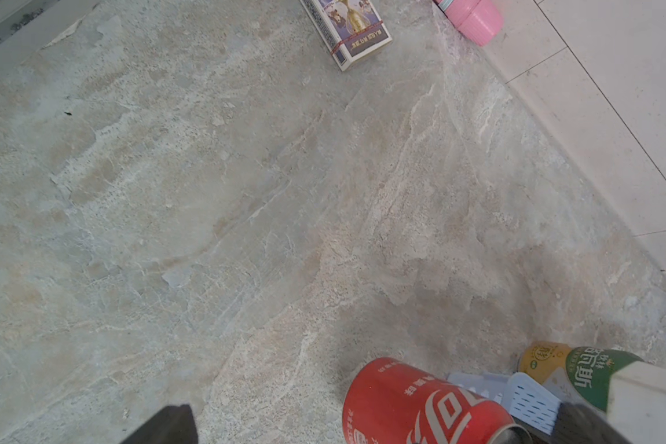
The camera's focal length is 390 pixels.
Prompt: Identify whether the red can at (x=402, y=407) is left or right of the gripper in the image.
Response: Right

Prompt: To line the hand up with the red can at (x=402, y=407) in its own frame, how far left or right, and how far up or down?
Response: Right: 1.6 cm, then down: 12.9 cm

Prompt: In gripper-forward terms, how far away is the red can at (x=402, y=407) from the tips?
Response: 9.7 cm

